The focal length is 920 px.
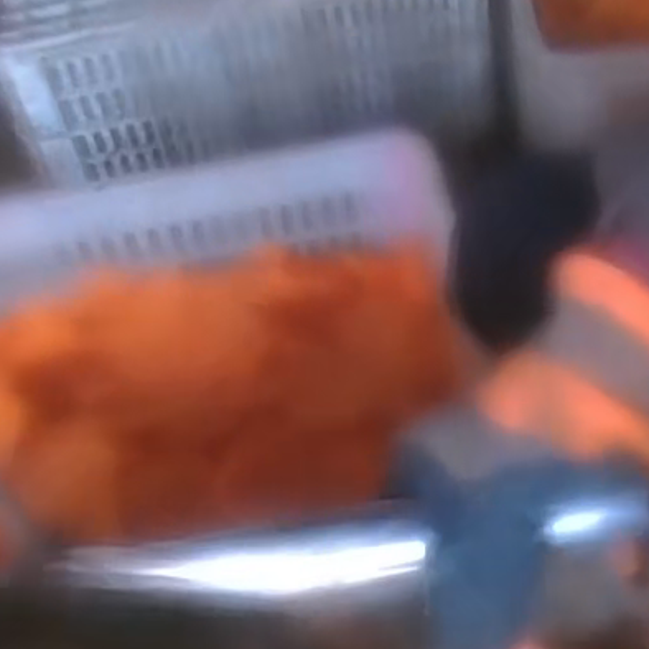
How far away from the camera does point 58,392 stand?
2.183 feet

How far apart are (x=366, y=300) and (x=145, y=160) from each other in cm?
44.0

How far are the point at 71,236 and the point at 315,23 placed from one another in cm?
34.1

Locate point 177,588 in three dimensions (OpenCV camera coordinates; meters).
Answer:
(-0.040, 0.073, 0.282)

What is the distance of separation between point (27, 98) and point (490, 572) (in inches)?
32.99

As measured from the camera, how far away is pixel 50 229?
65.0cm

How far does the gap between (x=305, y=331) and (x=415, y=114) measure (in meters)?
0.426

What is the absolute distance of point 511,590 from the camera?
0.889ft

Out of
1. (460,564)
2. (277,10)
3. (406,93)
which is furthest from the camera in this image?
(406,93)

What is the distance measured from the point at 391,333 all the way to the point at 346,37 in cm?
38.5

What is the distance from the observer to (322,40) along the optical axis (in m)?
0.874

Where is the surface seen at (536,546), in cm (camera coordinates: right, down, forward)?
(6.1, 6.3, 26.9)

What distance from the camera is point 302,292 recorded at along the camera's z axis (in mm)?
622

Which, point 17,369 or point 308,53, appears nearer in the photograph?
point 17,369

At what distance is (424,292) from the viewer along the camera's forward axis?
0.615 meters

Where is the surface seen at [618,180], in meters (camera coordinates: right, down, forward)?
(0.094, -0.046, 0.284)

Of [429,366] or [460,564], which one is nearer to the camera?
[460,564]

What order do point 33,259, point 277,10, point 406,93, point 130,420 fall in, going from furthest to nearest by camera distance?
1. point 406,93
2. point 277,10
3. point 33,259
4. point 130,420

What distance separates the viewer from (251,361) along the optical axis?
0.614m

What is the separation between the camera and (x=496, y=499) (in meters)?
0.264

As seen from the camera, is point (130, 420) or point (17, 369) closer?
point (130, 420)

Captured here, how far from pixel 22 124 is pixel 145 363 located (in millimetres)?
481

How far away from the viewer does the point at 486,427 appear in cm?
27.2
